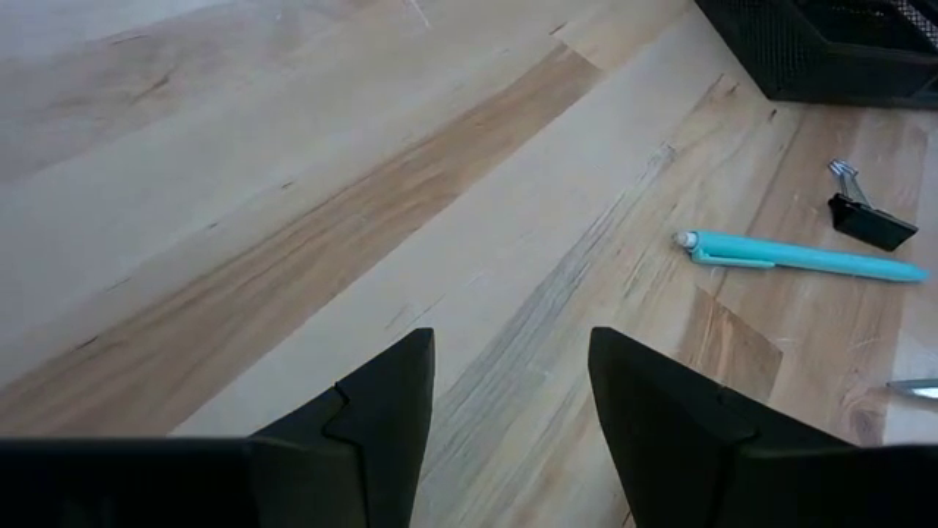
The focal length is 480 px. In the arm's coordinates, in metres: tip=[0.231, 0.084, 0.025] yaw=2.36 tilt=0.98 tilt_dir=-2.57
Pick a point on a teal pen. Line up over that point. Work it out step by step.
Teal pen: pixel (714, 248)
Going straight down, the gripper lands at: (470, 402)
Gap right in the picture ≈ 0.101 m
Gap up in the picture ≈ 0.069 m
Picture right, in the arm's axes = (cos(yaw), sin(yaw)) = (cos(2.36), sin(2.36)) = (-0.710, 0.704)
Picture up, in the arm's axes = (-sin(yaw), cos(yaw)) = (-0.704, -0.710)
Move = gap right * picture right + gap up * picture up = 0.101 * (-0.710, 0.704) + 0.069 * (-0.704, -0.710) = (-0.120, 0.022) m
Target = tip + move = (0.231, 0.084) + (-0.120, 0.022) = (0.111, 0.106) m
Length of the move = sqrt((-0.120)^2 + 0.022^2) = 0.122 m
Already lined up (within 0.02 m)? 0.122 >= 0.02, so no
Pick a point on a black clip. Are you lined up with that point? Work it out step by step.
Black clip: pixel (865, 222)
Going straight down, the gripper lands at: (470, 402)
Gap right in the picture ≈ 0.198 m
Gap up in the picture ≈ 0.102 m
Picture right, in the arm's axes = (cos(yaw), sin(yaw)) = (cos(2.36), sin(2.36)) = (-0.710, 0.704)
Picture up, in the arm's axes = (-sin(yaw), cos(yaw)) = (-0.704, -0.710)
Move = gap right * picture right + gap up * picture up = 0.198 * (-0.710, 0.704) + 0.102 * (-0.704, -0.710) = (-0.212, 0.067) m
Target = tip + move = (0.231, 0.084) + (-0.212, 0.067) = (0.019, 0.151) m
Length of the move = sqrt((-0.212)^2 + 0.067^2) = 0.222 m
Lined up (within 0.02 m)? 0.222 >= 0.02, so no
